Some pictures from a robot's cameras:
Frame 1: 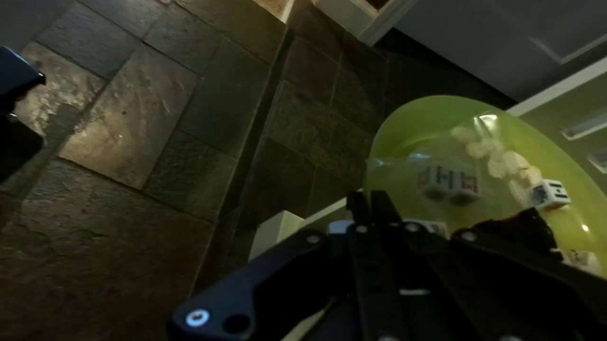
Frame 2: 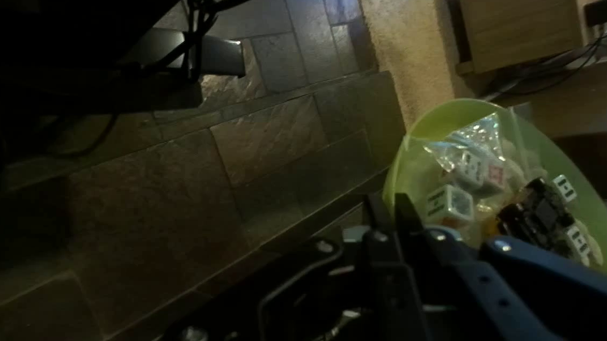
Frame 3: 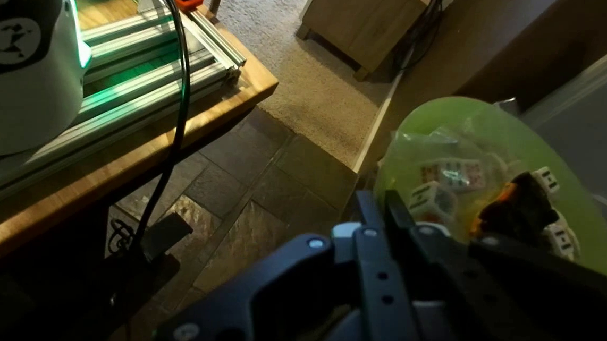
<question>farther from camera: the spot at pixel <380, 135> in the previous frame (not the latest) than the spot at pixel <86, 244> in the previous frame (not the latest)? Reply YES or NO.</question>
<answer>YES</answer>
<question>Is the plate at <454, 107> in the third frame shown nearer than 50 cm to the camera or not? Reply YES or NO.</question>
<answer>YES</answer>
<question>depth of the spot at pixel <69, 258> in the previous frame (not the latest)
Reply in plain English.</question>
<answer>The distance from the camera to the spot at pixel <69, 258> in the previous frame (not the latest) comes out to 62.8 cm.</answer>
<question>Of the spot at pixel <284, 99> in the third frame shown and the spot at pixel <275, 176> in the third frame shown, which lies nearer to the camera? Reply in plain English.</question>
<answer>Of the two, the spot at pixel <284, 99> in the third frame shown and the spot at pixel <275, 176> in the third frame shown, the one nearest the camera is the spot at pixel <275, 176> in the third frame shown.</answer>
